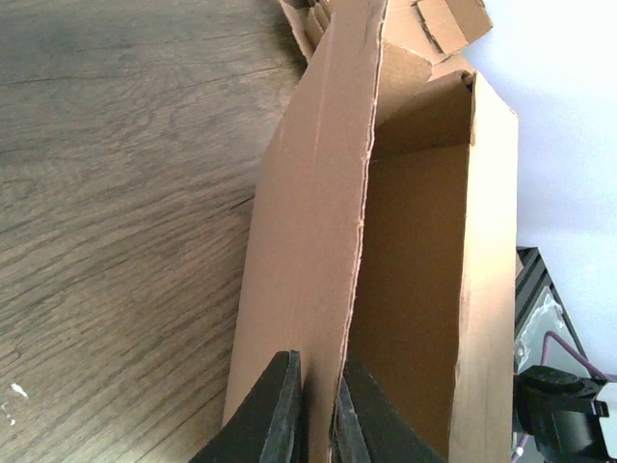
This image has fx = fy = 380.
* **depth reading for the surface at <386, 178>:** 10.0 inches
* **viewer distance to the surface at <445, 134>:** 8.3 inches
* **the surface at <90, 141> to the surface at <521, 231> dist:** 26.3 inches
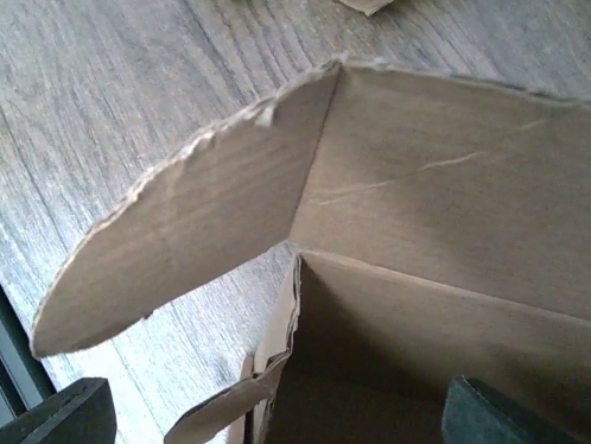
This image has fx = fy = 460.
* **depth reading for the surface at <493, 274>:** 3.9 inches
* **viewer distance to the surface at <574, 93>:** 12.4 inches
* **the surface at <194, 279> to the surface at <312, 61> dist:** 9.6 inches
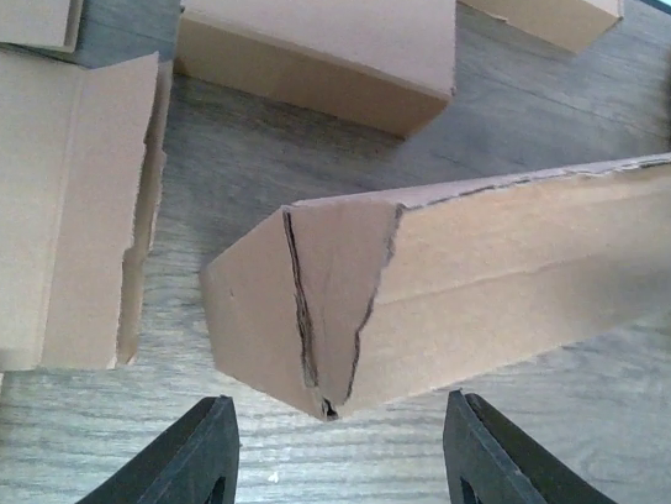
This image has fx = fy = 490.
* **depth reading for the surface at <35, 407>:** 10.1 inches
* **viewer distance to the surface at <45, 431>:** 10.1 inches
* **the surface at <436, 268> to the surface at <400, 273> dist:** 0.5 inches
